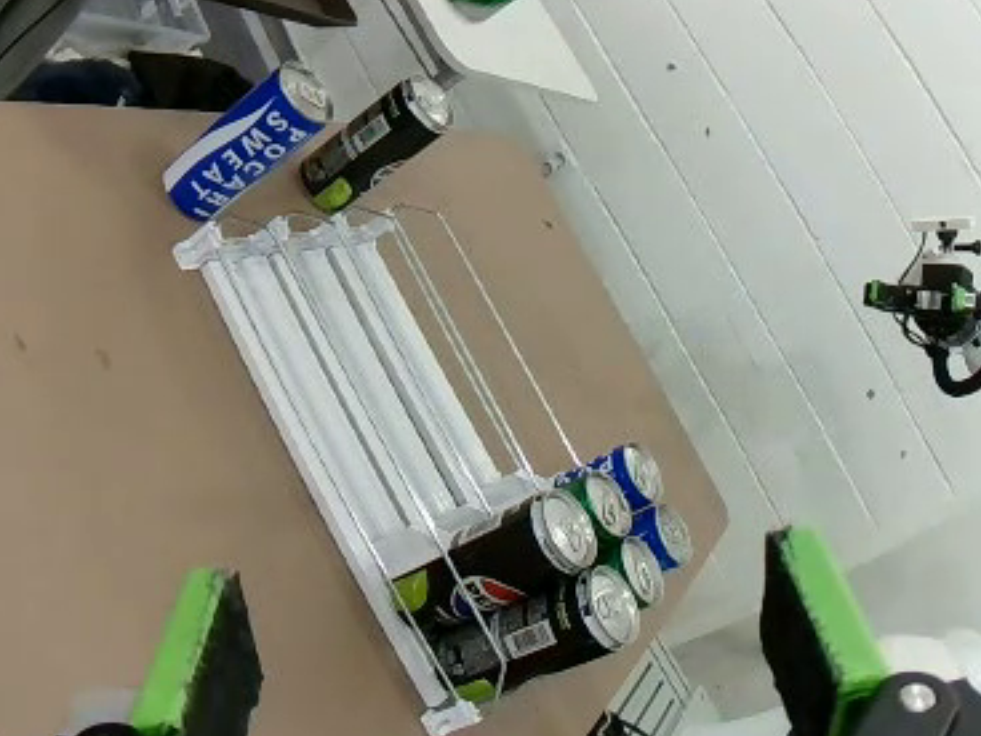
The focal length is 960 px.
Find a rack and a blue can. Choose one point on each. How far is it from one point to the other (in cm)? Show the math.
Rack: at (398, 433), depth: about 72.9 cm
Blue can: at (281, 113), depth: about 62.0 cm
Gap across the image: about 23.9 cm
Depth gap = 72.9 - 62.0 = 10.9 cm
Total distance = sqrt(gap across the image^2 + depth gap^2) = sqrt(23.9^2 + 10.9^2) = 26.3 cm
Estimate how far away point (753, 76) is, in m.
2.09
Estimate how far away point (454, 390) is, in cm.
82.5
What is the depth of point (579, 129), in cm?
225.0
